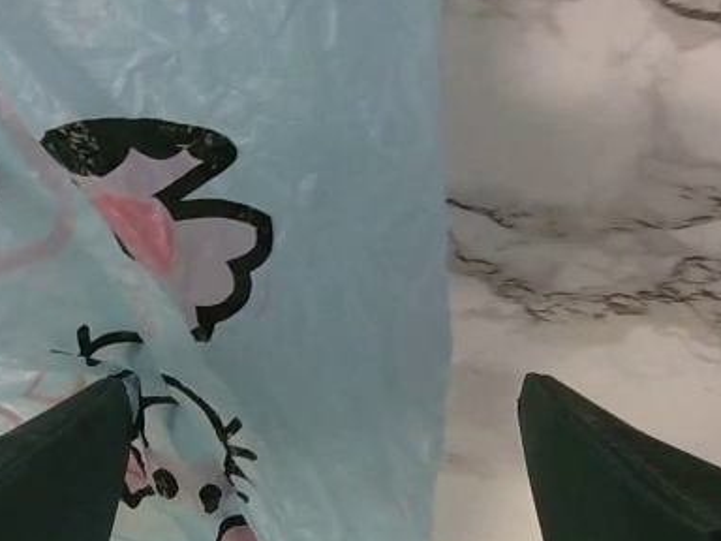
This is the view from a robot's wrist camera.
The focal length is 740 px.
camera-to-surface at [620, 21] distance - 154mm
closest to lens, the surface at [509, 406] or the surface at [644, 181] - the surface at [644, 181]
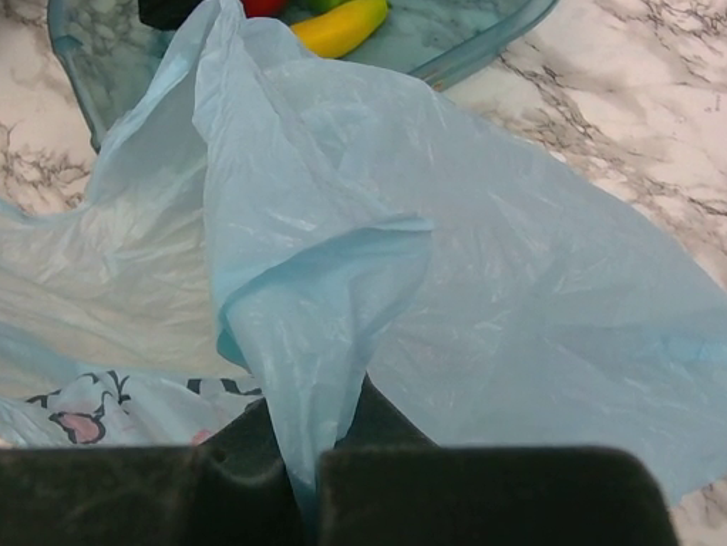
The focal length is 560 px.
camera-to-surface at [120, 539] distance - 30mm
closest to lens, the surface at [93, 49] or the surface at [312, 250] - the surface at [312, 250]
